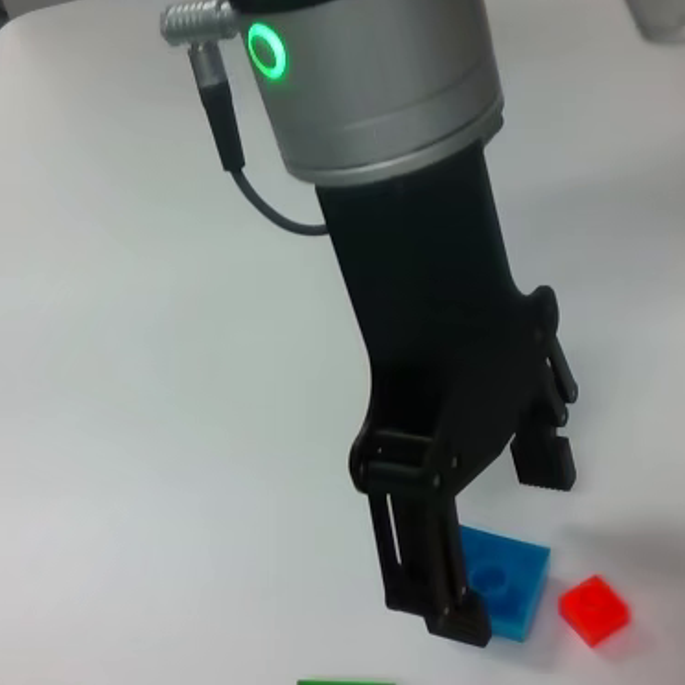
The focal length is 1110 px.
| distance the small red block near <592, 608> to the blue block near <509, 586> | 2.6cm |
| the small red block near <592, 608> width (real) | 1.8cm |
